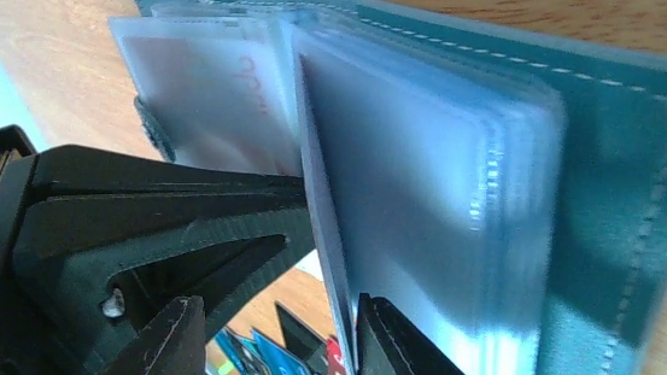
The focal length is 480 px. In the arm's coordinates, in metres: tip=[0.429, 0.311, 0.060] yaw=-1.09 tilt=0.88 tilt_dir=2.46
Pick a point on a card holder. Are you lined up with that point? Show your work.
Card holder: pixel (607, 263)
Going straight down, the gripper lands at: (367, 247)
Gap right in the picture ~ 0.038 m
Gap up in the picture ~ 0.023 m (measured parallel to the ground, though from here the point appears below the landing spot)
Picture right, in the arm's axes = (cos(yaw), sin(yaw)) = (cos(-1.09), sin(-1.09)) = (0.462, -0.887)
Picture up, in the arm's axes = (-sin(yaw), cos(yaw)) = (0.887, 0.462)
Move = gap right * picture right + gap up * picture up = 0.038 * (0.462, -0.887) + 0.023 * (0.887, 0.462) = (0.038, -0.023) m
Goal = tip + move = (0.429, 0.311) + (0.038, -0.023) = (0.467, 0.288) m
Length of the move = sqrt(0.038**2 + (-0.023)**2) = 0.044 m
Lined up (within 0.02 m)? 0.044 >= 0.02, so no
